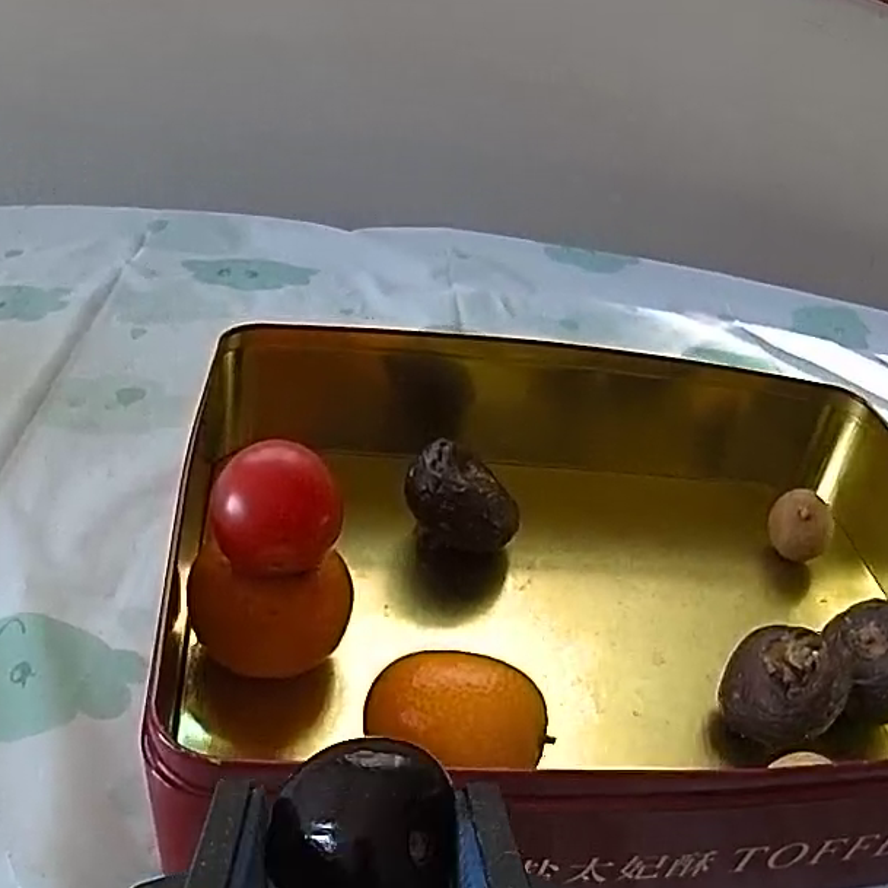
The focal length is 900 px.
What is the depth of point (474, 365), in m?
0.289
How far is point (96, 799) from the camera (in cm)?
19.5
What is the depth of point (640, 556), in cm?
28.3
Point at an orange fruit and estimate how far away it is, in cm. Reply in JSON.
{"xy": [465, 707], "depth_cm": 18.7}
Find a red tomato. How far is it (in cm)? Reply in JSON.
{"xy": [271, 497], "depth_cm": 19.7}
